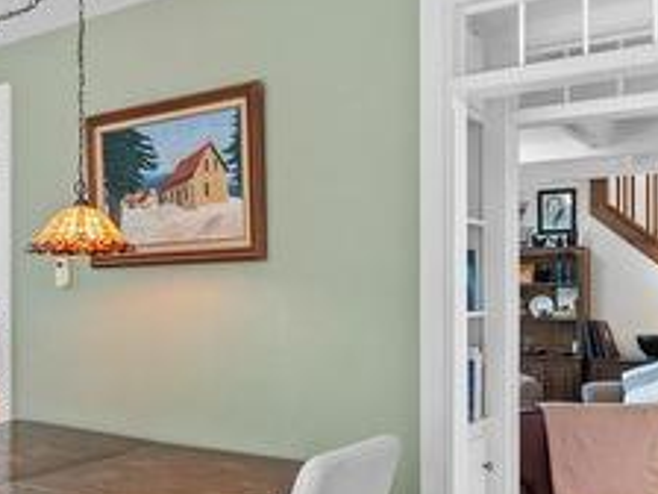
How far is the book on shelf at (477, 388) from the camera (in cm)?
267.2
